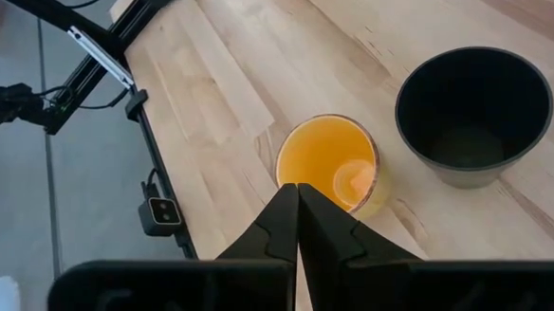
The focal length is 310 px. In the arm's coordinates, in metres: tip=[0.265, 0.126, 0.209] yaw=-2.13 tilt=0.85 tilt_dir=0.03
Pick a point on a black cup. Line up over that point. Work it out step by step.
Black cup: at (472, 112)
Spot straight below the gripper: (408, 228)
Error right in the image ≈ 0.068 m
Error up in the image ≈ 0.092 m
Image right, in the arm's axes = (cos(yaw), sin(yaw)) = (cos(-2.13), sin(-2.13)) = (-0.531, -0.848)
Image up, in the arm's axes = (-sin(yaw), cos(yaw)) = (0.848, -0.531)
Move = error right × image right + error up × image up = 0.068 × (-0.531, -0.848) + 0.092 × (0.848, -0.531) = (0.042, -0.107) m
Target = tip + move = (0.265, 0.126) + (0.042, -0.107) = (0.307, 0.019) m
Length of the move = √(0.042² + (-0.107)²) = 0.115 m
Lined up before the move (within 0.02 m)? 0.115 ≥ 0.02, so no
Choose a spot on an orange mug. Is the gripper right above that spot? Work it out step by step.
Orange mug: at (330, 164)
Spot straight below the gripper: (408, 228)
Error right in the image ≈ -0.065 m
Error up in the image ≈ 0.066 m
Image right, in the arm's axes = (cos(yaw), sin(yaw)) = (cos(-2.13), sin(-2.13)) = (-0.531, -0.848)
Image up, in the arm's axes = (-sin(yaw), cos(yaw)) = (0.848, -0.531)
Move = error right × image right + error up × image up = -0.065 × (-0.531, -0.848) + 0.066 × (0.848, -0.531) = (0.090, 0.020) m
Target = tip + move = (0.265, 0.126) + (0.090, 0.020) = (0.355, 0.146) m
Length of the move = √(0.090² + 0.020²) = 0.092 m
Lined up (within 0.02 m)? 0.092 ≥ 0.02, so no
